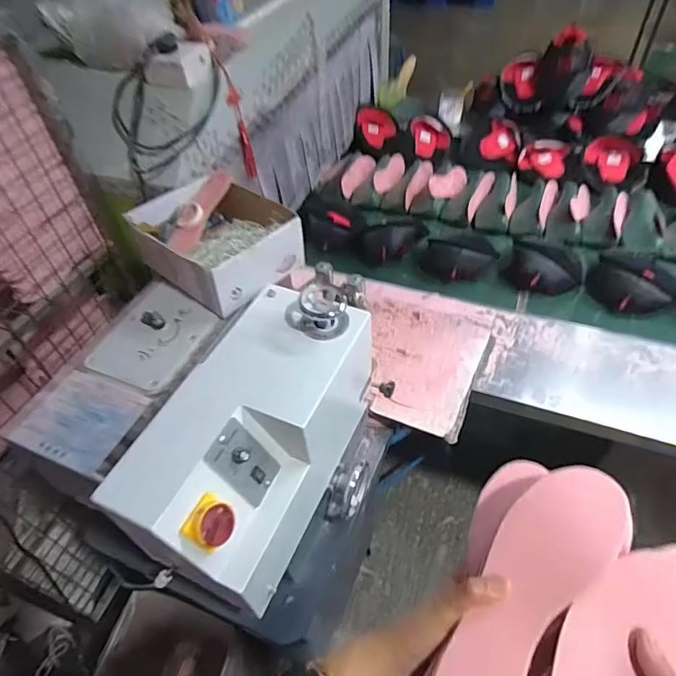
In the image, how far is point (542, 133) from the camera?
5.135ft

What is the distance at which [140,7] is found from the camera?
839 mm

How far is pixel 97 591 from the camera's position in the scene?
119.6 centimetres

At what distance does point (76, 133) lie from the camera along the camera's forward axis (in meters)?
0.838

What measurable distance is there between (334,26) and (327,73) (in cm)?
12.0

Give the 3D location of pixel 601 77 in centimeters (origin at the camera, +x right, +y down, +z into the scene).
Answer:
(81.2, -80.0, 148.2)

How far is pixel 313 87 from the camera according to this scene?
4.026 ft

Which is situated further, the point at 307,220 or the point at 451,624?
the point at 307,220

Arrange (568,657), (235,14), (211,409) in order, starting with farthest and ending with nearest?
(235,14)
(211,409)
(568,657)

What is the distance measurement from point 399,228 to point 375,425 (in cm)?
50.5

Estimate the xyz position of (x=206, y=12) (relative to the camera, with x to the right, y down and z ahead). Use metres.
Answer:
(-0.268, -0.663, 0.982)

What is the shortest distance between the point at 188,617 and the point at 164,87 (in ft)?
3.640

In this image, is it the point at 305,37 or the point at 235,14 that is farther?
the point at 305,37

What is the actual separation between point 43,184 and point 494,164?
1.145 meters

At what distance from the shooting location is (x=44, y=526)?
967 mm

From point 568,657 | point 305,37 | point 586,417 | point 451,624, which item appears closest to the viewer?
point 568,657

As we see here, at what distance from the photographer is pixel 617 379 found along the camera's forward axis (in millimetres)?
940

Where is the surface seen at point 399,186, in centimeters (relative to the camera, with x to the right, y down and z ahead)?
(17.6, -43.5, 138.7)

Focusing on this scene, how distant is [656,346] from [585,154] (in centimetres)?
78.3

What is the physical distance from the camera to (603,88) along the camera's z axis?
1.492m

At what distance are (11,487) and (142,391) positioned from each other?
2.876ft

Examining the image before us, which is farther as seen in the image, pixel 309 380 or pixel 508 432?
pixel 508 432

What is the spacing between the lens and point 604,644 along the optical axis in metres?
0.353
